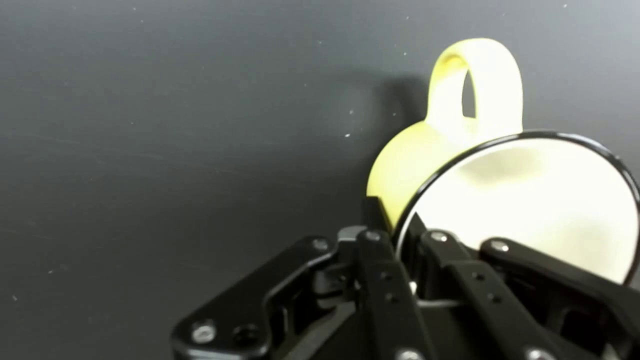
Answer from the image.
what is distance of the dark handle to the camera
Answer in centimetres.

I'd need a view that shows the dark handle, and this one doesn't.

Is the gap between the camera and the point at column 47, row 48 smaller than 8 centimeters?

no

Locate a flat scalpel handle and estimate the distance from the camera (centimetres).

I can't spot any flat scalpel handle.

